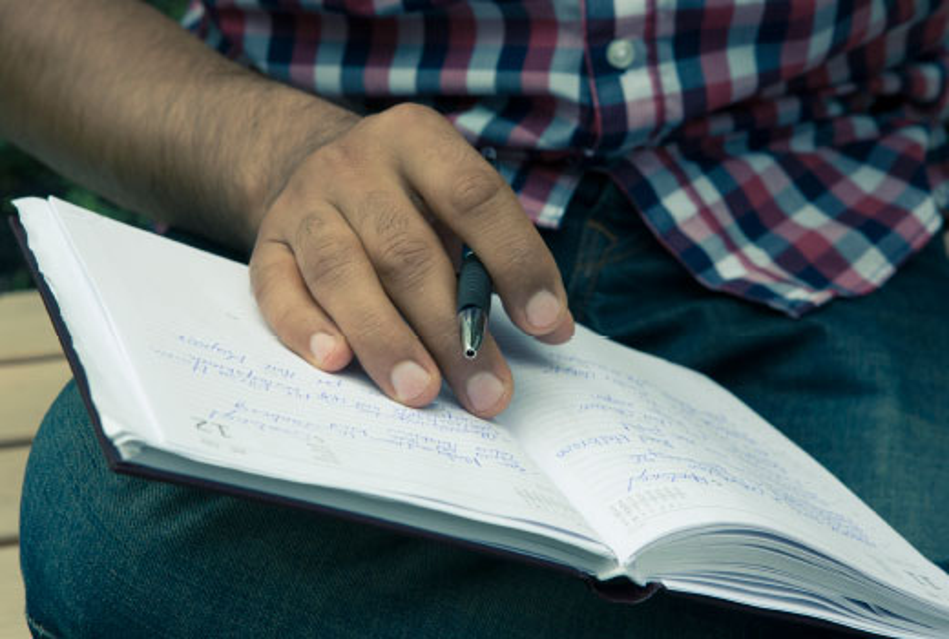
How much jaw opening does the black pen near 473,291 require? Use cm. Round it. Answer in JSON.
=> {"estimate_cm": 1}
